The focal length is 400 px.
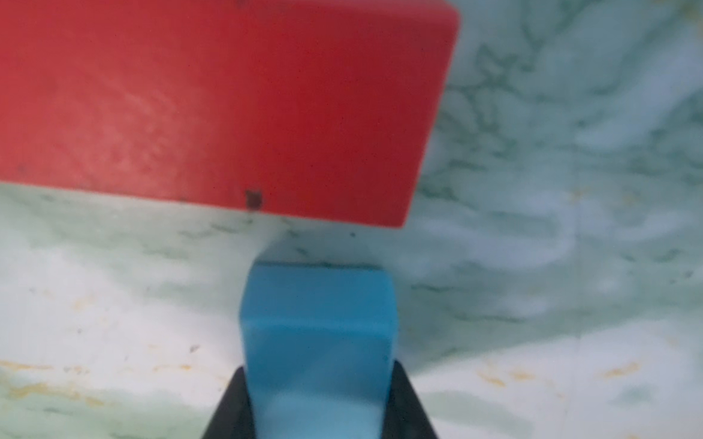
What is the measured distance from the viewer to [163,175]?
0.05 metres

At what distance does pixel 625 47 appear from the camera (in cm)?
6.4

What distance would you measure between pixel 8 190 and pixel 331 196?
6.3 cm

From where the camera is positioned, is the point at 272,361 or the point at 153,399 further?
the point at 153,399

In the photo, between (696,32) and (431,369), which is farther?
(431,369)

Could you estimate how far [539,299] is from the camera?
9.6cm

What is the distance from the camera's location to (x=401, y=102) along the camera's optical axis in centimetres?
5.0

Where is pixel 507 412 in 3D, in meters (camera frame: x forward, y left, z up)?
(0.120, -0.040, -0.046)

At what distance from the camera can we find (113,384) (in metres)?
0.10

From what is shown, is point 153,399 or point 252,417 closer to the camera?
point 252,417

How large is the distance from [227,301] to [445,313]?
48 mm

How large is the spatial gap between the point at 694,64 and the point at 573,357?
0.07 meters

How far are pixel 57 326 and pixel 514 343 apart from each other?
0.350 ft

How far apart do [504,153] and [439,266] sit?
0.03 meters

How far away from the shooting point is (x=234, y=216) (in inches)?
2.99

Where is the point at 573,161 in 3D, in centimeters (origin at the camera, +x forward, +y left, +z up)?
(7.5, -3.8, 1.0)

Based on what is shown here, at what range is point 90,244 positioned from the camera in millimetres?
77

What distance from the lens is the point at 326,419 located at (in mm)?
90

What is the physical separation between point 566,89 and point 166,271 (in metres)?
0.08

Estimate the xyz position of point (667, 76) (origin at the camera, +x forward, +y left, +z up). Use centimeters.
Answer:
(6.7, -4.9, 2.1)

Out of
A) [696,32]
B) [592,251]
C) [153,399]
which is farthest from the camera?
[153,399]

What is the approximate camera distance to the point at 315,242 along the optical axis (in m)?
0.08

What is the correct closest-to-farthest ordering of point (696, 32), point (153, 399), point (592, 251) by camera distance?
1. point (696, 32)
2. point (592, 251)
3. point (153, 399)
